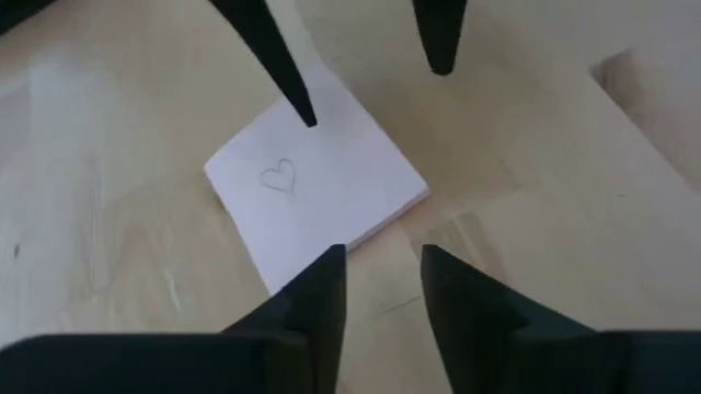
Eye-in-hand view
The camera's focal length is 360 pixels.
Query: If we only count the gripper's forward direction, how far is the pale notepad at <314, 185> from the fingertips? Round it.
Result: 4 cm
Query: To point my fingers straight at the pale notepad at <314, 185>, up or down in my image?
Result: up
